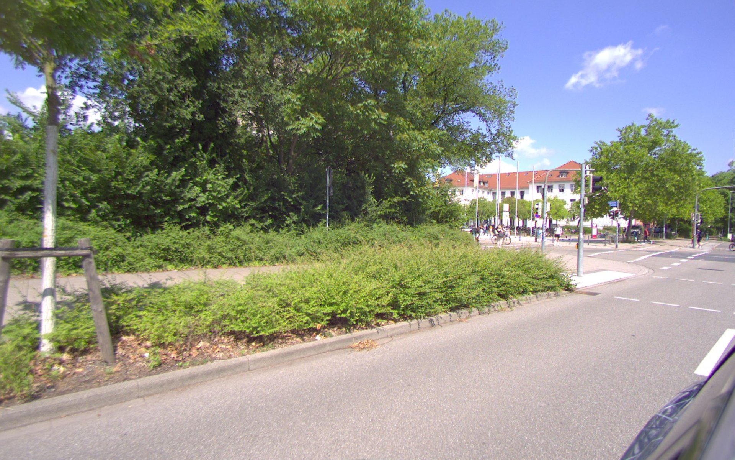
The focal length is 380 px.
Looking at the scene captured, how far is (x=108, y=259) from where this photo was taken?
8580mm

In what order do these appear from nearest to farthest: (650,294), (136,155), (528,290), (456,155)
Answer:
(528,290), (650,294), (136,155), (456,155)

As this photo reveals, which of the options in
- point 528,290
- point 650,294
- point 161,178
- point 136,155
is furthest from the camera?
point 161,178

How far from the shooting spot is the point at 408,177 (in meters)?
16.0

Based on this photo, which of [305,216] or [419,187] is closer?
[305,216]

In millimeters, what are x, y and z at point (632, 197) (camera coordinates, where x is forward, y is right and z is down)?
(35190, 25031, -2541)

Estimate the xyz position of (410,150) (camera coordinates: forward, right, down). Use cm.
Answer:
(1642, 206, -313)

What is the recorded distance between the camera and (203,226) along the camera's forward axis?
36.6 feet

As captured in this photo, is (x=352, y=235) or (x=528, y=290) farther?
(x=352, y=235)

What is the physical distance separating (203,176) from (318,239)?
3963mm

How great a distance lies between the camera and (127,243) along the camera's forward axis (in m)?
9.54

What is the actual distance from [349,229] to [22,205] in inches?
354

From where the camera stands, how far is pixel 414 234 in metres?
16.1

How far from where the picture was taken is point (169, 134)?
477 inches

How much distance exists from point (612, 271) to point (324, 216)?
10.4 metres

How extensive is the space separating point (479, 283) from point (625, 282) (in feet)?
21.7

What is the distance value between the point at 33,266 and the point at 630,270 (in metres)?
17.8

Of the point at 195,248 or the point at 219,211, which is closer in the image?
the point at 195,248

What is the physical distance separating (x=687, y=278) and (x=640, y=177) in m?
29.0

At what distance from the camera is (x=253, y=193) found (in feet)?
43.7

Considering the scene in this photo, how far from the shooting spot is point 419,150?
51.6 feet

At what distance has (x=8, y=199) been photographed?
804 cm

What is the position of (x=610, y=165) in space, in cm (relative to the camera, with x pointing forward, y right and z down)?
(3843, 2504, -586)
